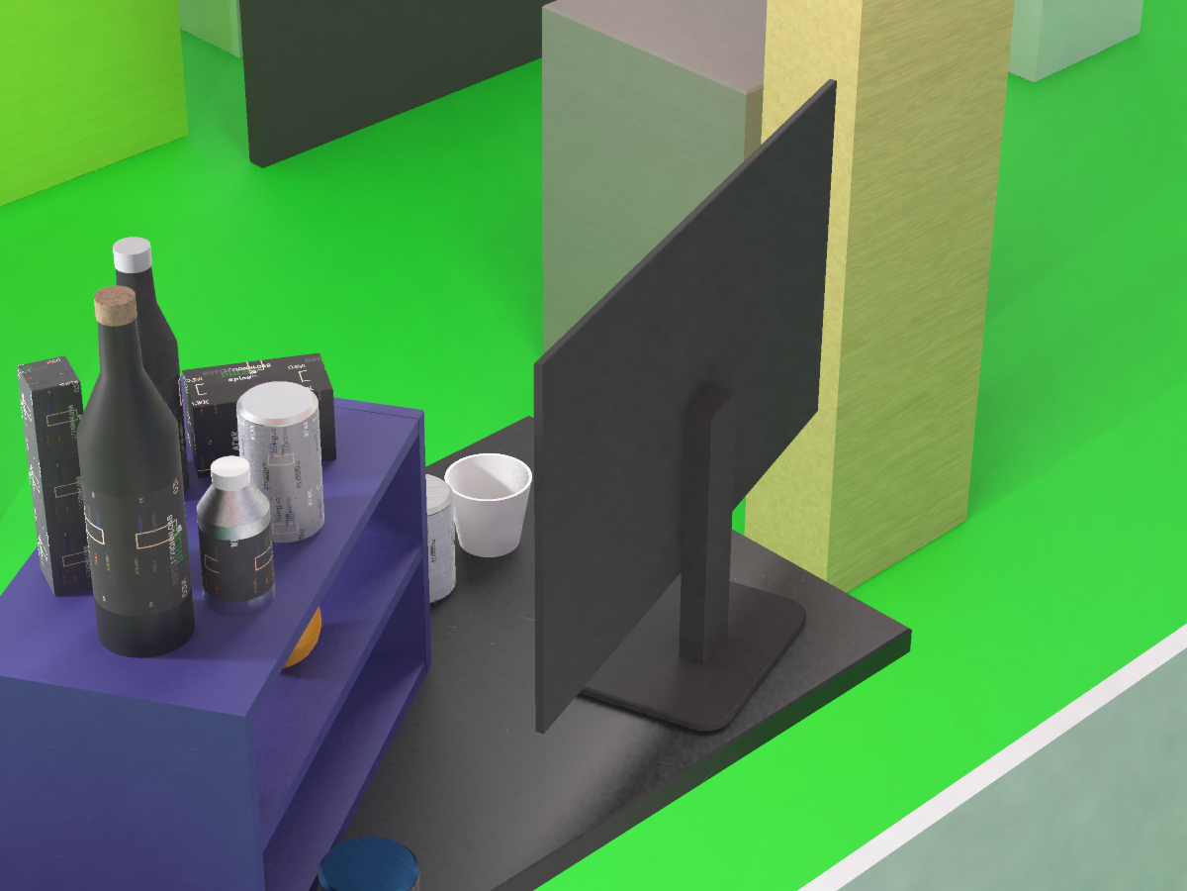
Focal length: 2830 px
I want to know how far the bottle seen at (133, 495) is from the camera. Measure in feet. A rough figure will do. It's about 7ft away.
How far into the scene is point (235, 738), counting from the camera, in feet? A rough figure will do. 7ft or so.
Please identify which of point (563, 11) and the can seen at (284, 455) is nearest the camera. Closer: the can seen at (284, 455)
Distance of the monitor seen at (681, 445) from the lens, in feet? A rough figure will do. It's 8ft away.
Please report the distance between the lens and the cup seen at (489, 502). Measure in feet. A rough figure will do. The depth is 9ft.
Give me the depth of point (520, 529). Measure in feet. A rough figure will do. Estimated at 9ft.
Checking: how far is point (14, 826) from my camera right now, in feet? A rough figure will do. It's 7ft away.
